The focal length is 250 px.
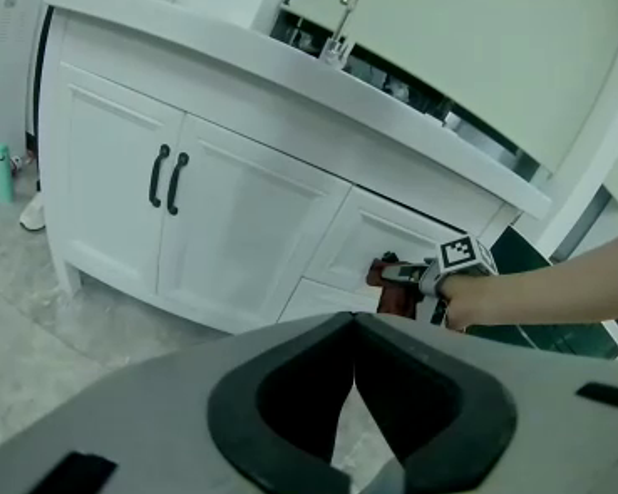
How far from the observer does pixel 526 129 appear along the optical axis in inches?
32.67

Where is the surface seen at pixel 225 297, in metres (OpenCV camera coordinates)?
(-0.190, 0.117, 0.584)

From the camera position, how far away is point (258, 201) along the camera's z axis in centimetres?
42.8

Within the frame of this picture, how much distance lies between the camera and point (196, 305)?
2.020ft

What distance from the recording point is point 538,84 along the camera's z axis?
69.2 centimetres

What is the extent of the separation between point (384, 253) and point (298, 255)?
0.545 feet

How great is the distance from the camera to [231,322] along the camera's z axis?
64.3cm

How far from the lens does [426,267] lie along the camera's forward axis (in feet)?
1.32

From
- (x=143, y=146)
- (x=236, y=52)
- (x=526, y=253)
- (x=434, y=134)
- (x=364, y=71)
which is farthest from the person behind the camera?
(x=364, y=71)

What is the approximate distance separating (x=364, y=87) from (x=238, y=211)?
0.29 meters

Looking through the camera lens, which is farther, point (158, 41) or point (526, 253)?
point (526, 253)

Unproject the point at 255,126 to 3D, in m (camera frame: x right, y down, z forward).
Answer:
(-0.084, -0.174, 0.346)

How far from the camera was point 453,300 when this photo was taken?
13.62 inches

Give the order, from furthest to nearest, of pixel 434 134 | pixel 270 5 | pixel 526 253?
pixel 270 5, pixel 526 253, pixel 434 134

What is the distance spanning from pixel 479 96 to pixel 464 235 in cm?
79.0

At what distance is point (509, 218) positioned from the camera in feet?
1.37

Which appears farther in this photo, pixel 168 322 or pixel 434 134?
pixel 168 322

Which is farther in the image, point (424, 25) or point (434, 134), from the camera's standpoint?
point (424, 25)

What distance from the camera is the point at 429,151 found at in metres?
0.32

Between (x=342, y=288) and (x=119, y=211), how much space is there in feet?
1.60

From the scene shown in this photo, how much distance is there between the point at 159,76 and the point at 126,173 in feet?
0.64

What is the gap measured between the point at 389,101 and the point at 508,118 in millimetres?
1013

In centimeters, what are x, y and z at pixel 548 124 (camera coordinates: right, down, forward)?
(114.1, -53.8, 79.2)
